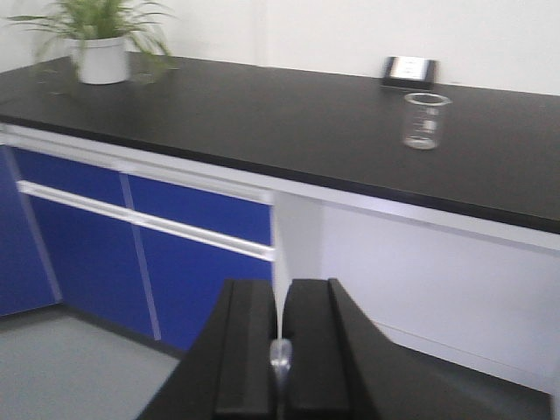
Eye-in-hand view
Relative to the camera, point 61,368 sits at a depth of 128.3 cm.
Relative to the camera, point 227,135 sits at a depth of 94.5 cm.
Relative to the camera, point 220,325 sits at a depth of 9.3 cm.
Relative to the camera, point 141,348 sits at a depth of 135.0 cm.
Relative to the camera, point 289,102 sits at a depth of 114.3 cm.
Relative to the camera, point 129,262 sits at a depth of 115.5 cm.
